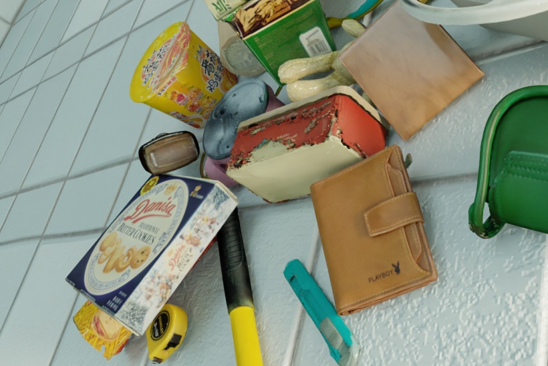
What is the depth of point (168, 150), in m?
0.841
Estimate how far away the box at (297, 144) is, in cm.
64.9
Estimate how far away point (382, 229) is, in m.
0.540
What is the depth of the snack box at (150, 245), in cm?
73.3
